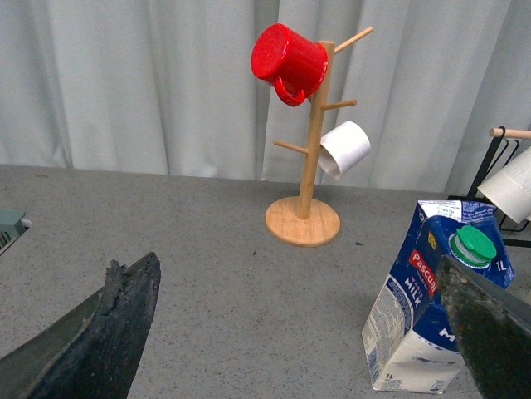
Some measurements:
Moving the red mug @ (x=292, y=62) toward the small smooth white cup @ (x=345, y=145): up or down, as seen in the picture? down
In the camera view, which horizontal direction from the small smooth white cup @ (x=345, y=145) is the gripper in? left
